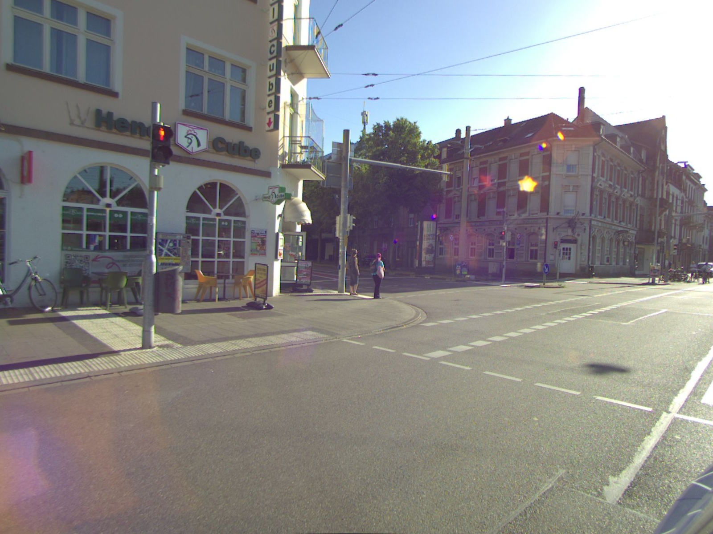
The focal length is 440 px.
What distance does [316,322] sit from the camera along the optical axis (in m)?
9.21

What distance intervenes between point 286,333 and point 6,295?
19.2ft

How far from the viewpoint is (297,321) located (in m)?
9.23

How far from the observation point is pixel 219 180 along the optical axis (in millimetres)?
13105

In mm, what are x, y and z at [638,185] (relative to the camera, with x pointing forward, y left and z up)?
(46967, -29748, 8287)

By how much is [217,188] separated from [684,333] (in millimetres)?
11975

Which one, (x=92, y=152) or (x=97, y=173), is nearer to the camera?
(x=92, y=152)

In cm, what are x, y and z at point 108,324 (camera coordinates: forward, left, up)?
(807, 455, -102)

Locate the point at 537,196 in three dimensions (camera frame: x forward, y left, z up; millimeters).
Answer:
(38552, -15711, 5877)

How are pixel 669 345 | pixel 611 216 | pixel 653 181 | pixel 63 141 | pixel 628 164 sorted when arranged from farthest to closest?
pixel 653 181, pixel 628 164, pixel 611 216, pixel 63 141, pixel 669 345

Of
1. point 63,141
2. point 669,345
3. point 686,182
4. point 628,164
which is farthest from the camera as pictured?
point 686,182

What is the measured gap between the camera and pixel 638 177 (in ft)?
154

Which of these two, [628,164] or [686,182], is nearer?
[628,164]

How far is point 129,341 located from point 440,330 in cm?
555

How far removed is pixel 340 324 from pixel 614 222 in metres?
39.8

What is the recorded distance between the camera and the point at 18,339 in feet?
22.3

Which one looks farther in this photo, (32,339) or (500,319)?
(500,319)

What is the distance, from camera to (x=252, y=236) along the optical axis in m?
13.9

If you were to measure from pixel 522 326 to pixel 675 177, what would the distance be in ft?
209

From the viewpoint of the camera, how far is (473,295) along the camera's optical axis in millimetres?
16985

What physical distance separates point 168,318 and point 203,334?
1.77 meters

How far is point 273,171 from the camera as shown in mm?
14168

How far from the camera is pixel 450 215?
48.2 m
